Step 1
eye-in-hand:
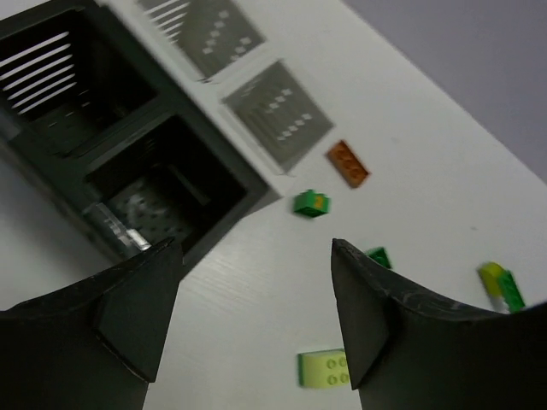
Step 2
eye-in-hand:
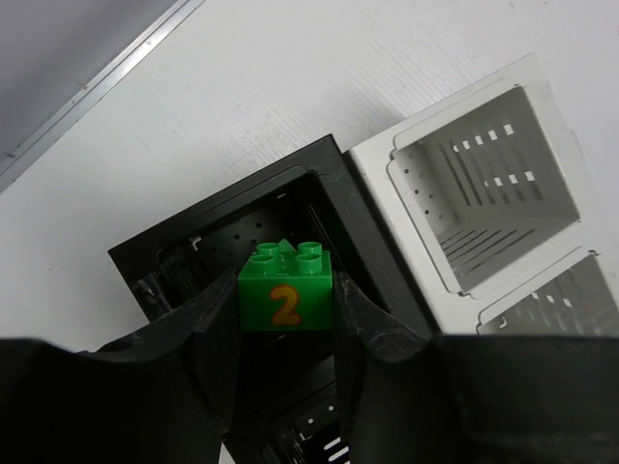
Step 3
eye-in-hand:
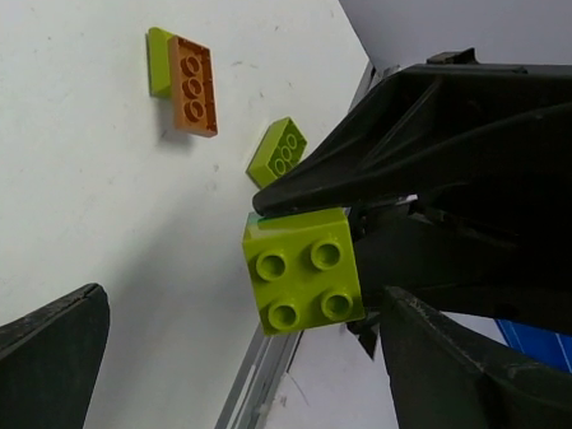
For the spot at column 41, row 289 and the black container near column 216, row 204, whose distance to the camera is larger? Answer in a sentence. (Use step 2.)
The spot at column 41, row 289 is the more distant one.
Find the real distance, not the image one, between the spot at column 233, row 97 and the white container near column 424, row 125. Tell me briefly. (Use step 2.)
Close to 0.165 metres.
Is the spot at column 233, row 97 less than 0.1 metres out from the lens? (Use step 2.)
No.
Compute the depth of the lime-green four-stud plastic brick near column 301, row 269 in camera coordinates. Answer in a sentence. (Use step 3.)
It's roughly 0.148 metres from the lens.
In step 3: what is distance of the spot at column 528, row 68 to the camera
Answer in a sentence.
I'd say 0.168 metres.
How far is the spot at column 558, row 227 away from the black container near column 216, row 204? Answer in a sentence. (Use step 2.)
I'd say 0.169 metres.
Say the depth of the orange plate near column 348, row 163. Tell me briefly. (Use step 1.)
Approximately 0.457 metres.
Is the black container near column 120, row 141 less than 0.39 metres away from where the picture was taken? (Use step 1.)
Yes.
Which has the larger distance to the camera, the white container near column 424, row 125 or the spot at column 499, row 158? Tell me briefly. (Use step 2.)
Probably the spot at column 499, row 158.
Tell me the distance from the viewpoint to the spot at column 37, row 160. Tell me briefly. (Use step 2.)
About 0.265 metres.
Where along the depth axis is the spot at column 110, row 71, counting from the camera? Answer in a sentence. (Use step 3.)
I'd estimate 0.325 metres.
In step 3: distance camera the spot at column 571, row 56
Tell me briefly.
Around 0.644 metres.
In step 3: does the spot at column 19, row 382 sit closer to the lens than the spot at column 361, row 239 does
Yes.
